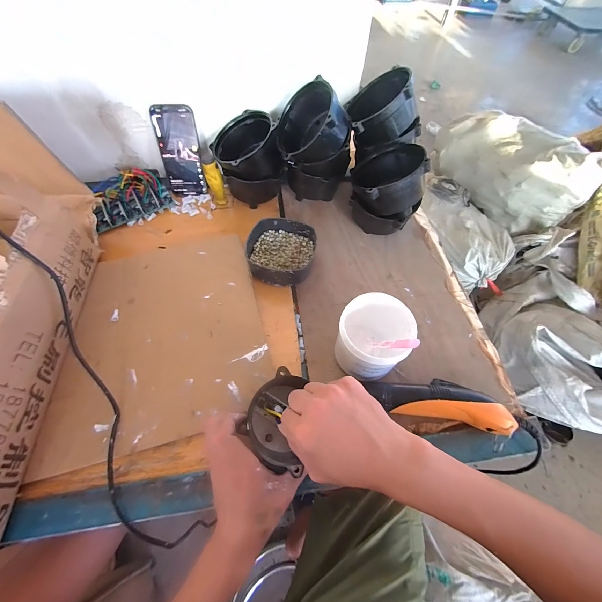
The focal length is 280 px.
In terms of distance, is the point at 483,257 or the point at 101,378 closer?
the point at 101,378

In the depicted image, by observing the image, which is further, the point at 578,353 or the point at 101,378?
the point at 578,353

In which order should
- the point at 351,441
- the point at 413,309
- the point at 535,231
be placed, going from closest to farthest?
the point at 351,441, the point at 413,309, the point at 535,231

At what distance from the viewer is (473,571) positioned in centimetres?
59.5

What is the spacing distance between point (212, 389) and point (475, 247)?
45.47 inches

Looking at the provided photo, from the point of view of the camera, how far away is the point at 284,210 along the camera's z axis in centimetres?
62.0

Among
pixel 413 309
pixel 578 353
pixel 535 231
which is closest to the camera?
pixel 413 309

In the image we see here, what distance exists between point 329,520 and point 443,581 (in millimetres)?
302

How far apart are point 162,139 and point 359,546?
83.5 centimetres

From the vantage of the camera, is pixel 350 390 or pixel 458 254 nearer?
pixel 350 390

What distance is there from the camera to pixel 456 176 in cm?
140.5

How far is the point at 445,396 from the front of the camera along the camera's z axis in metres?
0.37

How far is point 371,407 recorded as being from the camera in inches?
10.18

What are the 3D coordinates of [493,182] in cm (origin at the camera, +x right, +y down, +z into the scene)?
(84.9, -52.0, 122.5)

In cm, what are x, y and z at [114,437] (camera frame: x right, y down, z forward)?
(-24.3, 17.7, 36.2)

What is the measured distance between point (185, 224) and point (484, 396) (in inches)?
23.59

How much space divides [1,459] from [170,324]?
0.750 feet

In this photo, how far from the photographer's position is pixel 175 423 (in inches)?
14.67

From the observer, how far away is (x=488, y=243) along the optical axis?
116.2cm

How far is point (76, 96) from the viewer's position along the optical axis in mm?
515

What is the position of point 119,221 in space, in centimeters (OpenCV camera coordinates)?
(-36.8, -16.1, 56.3)

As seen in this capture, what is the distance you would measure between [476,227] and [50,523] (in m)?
1.49

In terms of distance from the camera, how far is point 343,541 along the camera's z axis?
49.0 cm
